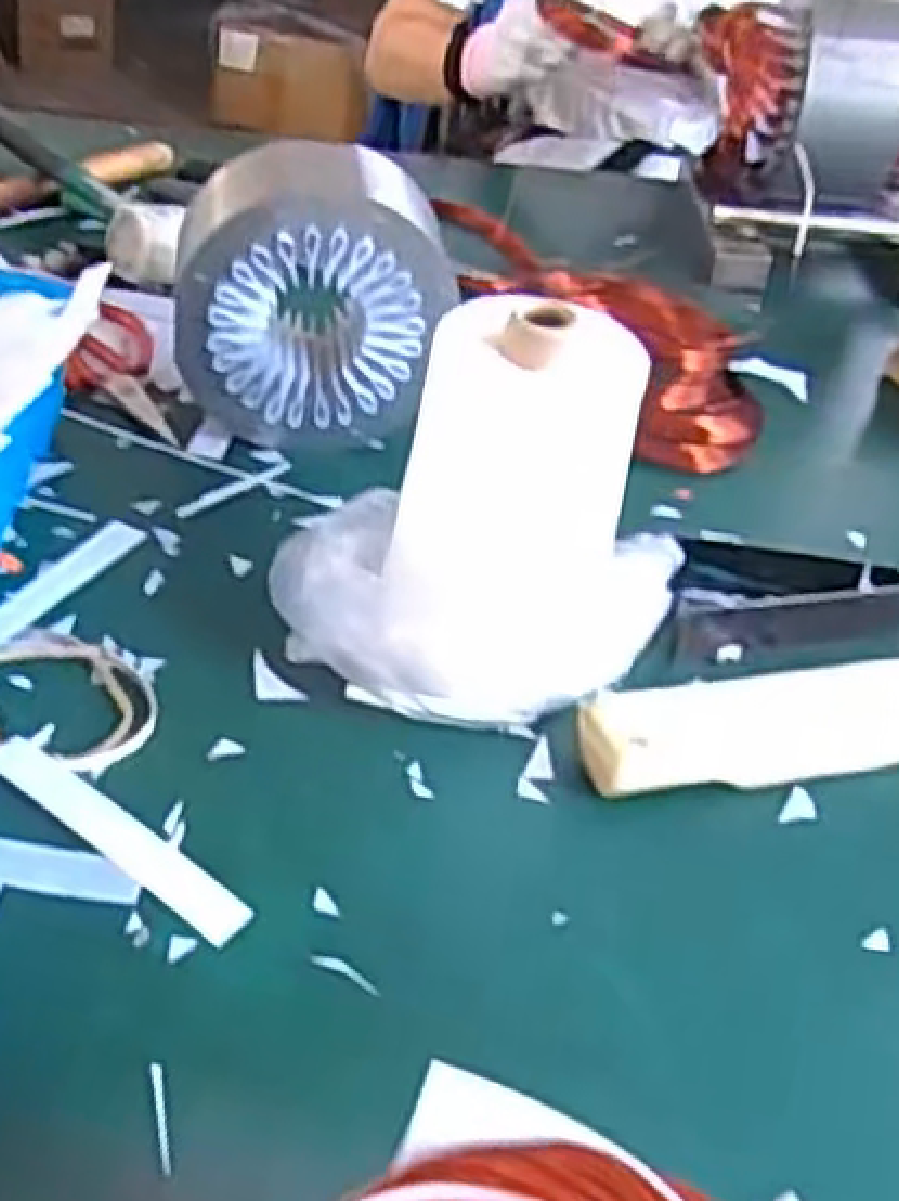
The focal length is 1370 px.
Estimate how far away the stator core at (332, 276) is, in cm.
75.8
